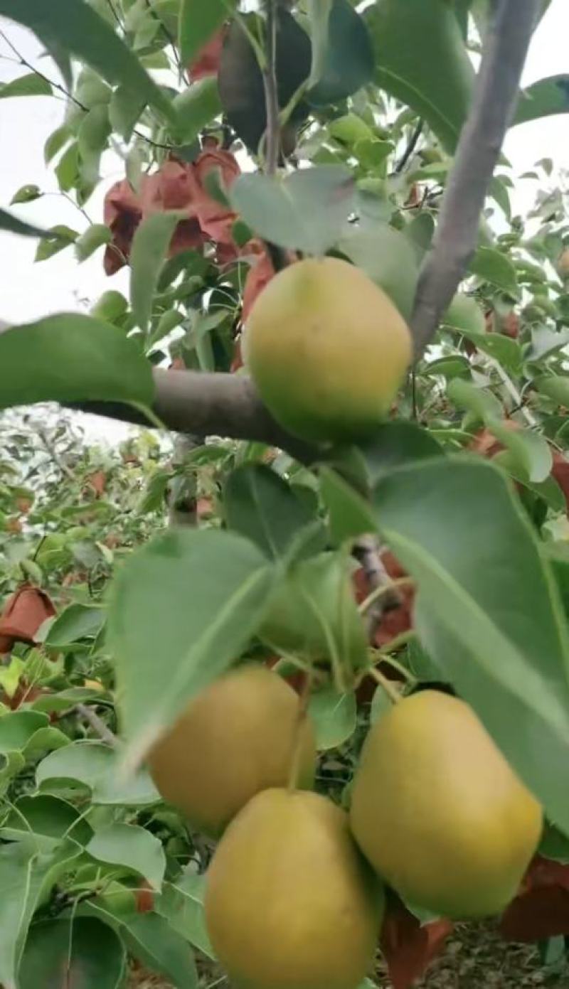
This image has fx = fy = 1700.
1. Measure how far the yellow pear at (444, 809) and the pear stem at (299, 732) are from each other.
Approximately 7.0 centimetres
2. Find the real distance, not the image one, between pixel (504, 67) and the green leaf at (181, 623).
Approximately 27.6 centimetres
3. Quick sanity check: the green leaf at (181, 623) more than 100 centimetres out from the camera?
No
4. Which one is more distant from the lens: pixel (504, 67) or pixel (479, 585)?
Pixel (504, 67)
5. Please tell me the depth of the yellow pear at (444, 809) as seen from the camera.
Approximately 62.1 centimetres
